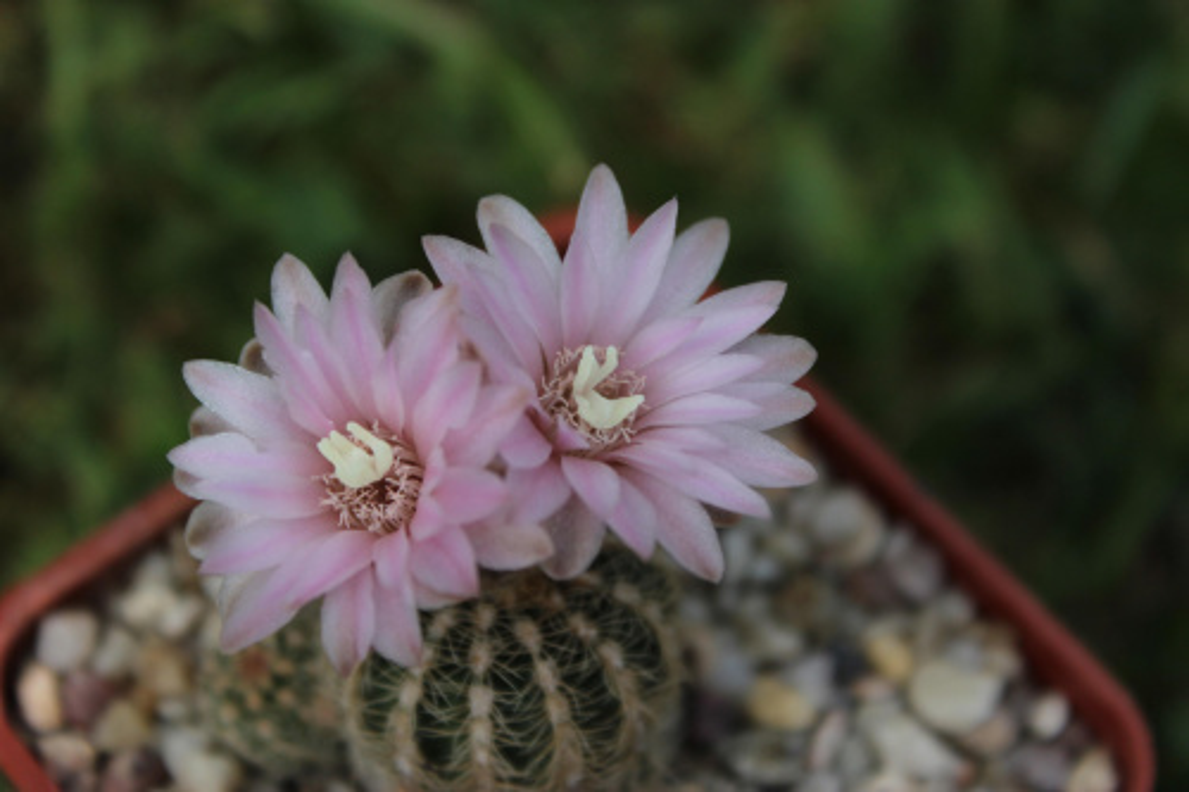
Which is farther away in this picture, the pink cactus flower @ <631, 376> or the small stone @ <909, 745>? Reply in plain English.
It's the small stone.
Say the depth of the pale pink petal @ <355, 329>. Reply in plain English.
Depth: 163 mm.
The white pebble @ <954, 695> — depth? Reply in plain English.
That's 208 mm.
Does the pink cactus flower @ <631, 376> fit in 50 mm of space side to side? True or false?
True
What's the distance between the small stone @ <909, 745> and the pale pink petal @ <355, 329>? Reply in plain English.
~73 mm
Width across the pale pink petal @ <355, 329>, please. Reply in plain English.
Around 3 mm across.
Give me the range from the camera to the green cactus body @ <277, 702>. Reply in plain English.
I'd estimate 192 mm.
